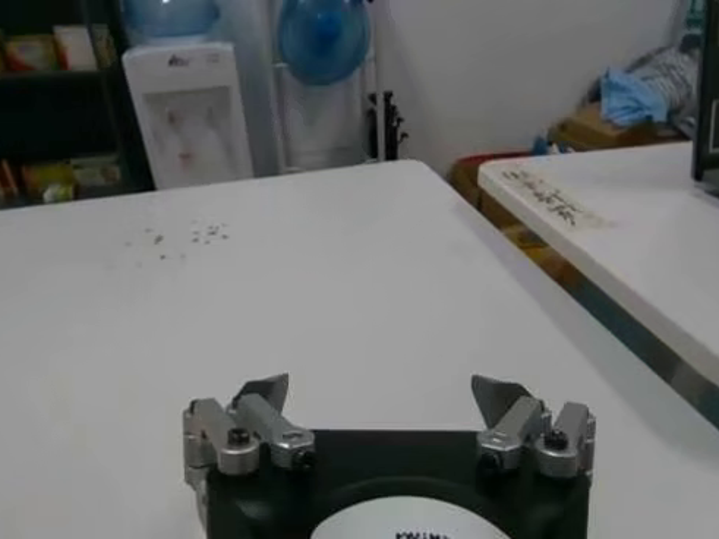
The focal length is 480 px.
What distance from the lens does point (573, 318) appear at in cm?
35.3

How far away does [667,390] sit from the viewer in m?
0.288

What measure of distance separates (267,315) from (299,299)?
0.101 feet

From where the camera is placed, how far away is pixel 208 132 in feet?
4.722

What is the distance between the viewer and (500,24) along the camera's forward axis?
1.837 m

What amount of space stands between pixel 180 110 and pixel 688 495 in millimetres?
1449

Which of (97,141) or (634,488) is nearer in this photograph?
(634,488)

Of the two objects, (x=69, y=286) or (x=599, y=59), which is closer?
(x=69, y=286)

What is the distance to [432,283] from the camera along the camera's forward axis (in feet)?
1.319

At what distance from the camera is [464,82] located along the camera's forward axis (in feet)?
6.286

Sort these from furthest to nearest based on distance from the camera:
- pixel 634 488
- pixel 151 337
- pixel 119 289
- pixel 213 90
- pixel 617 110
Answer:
1. pixel 617 110
2. pixel 213 90
3. pixel 119 289
4. pixel 151 337
5. pixel 634 488

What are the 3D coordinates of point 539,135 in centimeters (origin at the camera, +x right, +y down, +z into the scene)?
(78.2, -58.1, 209.6)

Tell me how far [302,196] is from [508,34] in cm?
165.4

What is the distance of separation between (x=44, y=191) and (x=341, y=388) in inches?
65.56

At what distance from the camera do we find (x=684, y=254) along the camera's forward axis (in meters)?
0.345

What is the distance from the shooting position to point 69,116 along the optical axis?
5.284 ft

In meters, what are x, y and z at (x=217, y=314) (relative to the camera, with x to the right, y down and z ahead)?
(-0.113, 0.035, 0.379)

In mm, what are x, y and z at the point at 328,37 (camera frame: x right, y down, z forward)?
(-83, -618, 1287)

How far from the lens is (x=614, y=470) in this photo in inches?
9.59

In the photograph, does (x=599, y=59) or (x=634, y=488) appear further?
(x=599, y=59)

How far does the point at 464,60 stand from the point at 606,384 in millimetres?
1826

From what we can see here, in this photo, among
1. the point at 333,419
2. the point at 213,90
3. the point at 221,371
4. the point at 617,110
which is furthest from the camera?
the point at 617,110

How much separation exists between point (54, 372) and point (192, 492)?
0.512ft
